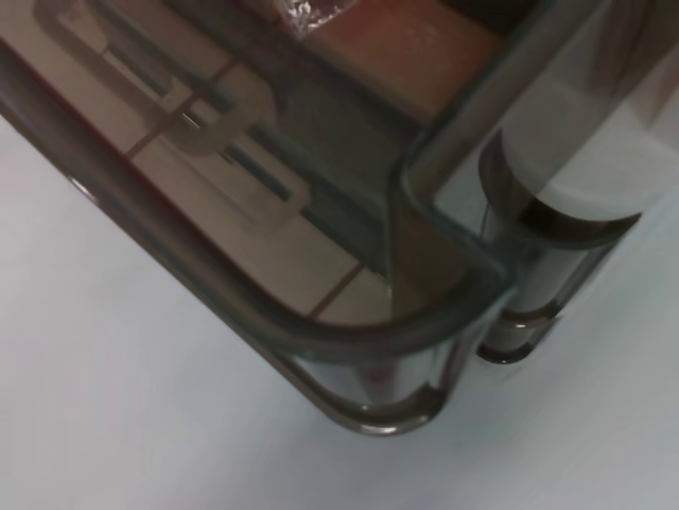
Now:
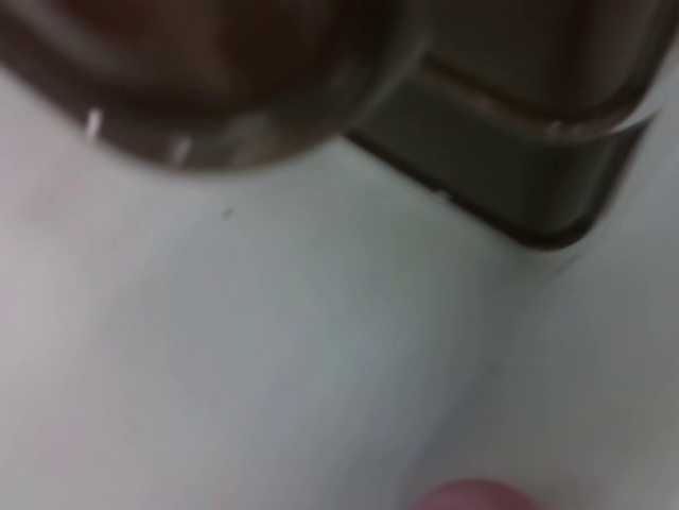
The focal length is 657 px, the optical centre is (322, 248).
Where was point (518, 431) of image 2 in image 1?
[463, 491]
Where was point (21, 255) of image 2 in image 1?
[95, 322]
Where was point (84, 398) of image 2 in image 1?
[139, 440]
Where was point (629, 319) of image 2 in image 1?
[548, 415]
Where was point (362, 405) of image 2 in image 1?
[351, 462]
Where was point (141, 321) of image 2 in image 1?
[188, 383]
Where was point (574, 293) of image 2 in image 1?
[511, 393]
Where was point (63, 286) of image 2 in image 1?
[127, 350]
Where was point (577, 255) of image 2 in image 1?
[515, 365]
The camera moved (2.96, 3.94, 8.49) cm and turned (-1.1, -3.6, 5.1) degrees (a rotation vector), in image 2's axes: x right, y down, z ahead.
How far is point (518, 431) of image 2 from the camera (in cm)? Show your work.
In image 1: (463, 491)
Lens distortion: small
With the camera's turn undone = (463, 491) rotated by (1.1, 3.6, -5.1) degrees = (527, 465)
Disparity in y = 465 - 431 = 34 px
Pixels from centre = 465 - 248 = 217 px
Depth = (focal length * move down - pixels from centre * move ahead) / disparity = (657 * 3.94 - 217 * 8.49) / 34 = (2588.58 - 1842.33) / 34 = 746.25 / 34 = 21.9 cm
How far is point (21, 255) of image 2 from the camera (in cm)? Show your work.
In image 1: (95, 322)
Lens distortion: small
With the camera's turn undone = (95, 322) rotated by (1.1, 3.6, -5.1) degrees = (147, 326)
Disparity in x = 147 - 21 = 126 px
Pixels from centre = 147 - 322 = -175 px
Depth = (focal length * move right - pixels from centre * move ahead) / disparity = (657 * 2.96 - (-175) * 8.49) / 126 = (1944.72 - (-1485.75)) / 126 = 3430.47 / 126 = 27.2 cm
